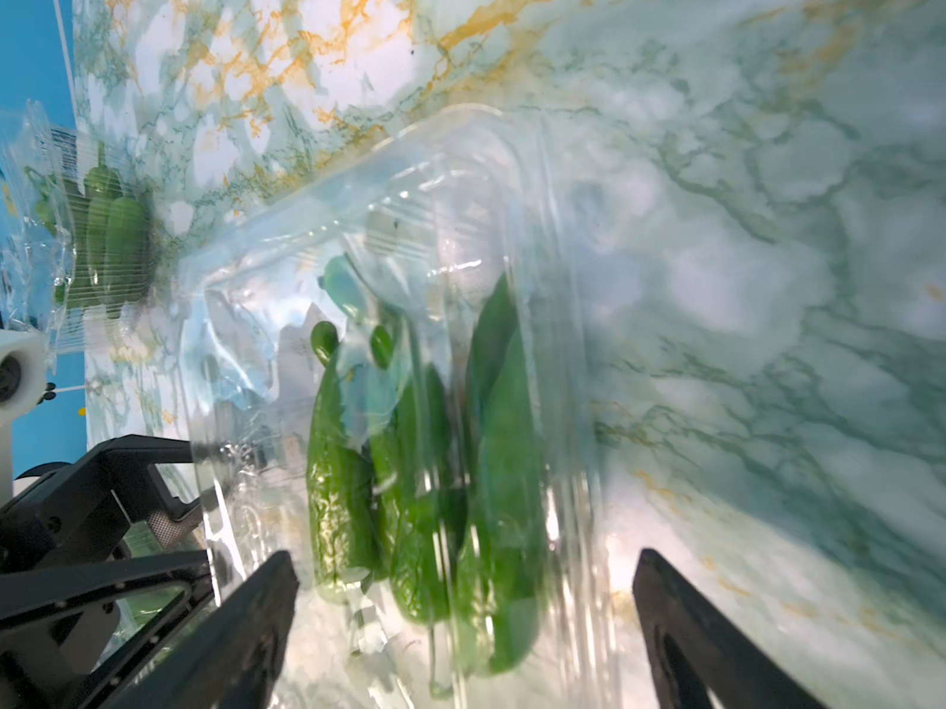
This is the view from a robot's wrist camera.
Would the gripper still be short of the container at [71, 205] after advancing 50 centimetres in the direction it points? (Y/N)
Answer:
N
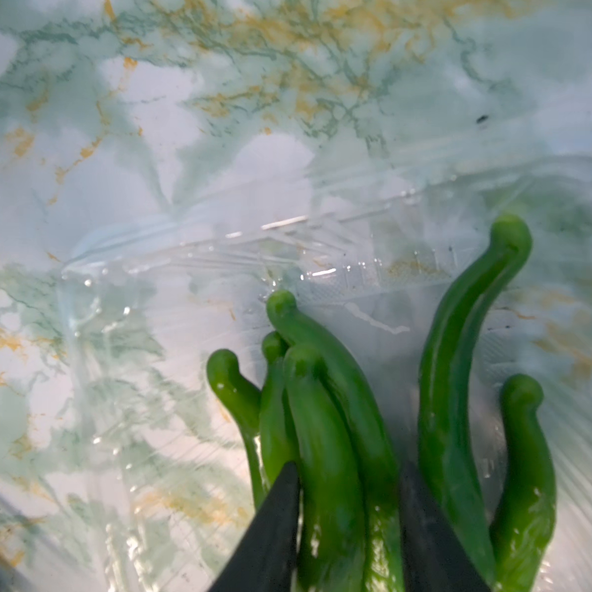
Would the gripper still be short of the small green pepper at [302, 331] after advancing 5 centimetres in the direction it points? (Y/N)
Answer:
N
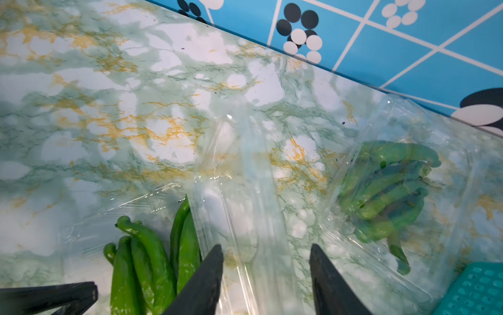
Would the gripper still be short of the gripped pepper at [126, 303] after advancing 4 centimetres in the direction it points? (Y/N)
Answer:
N
